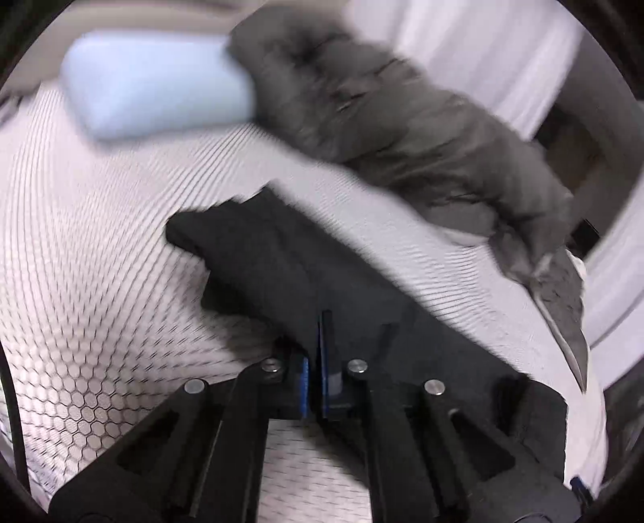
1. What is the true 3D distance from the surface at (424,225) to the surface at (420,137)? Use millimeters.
169 millimeters.
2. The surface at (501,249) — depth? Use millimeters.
497 millimeters.
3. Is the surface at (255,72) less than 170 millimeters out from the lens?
No.
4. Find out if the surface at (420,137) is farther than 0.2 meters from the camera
Yes.
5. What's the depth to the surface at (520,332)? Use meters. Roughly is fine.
0.35 meters.
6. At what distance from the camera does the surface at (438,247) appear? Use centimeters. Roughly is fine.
41 centimeters.
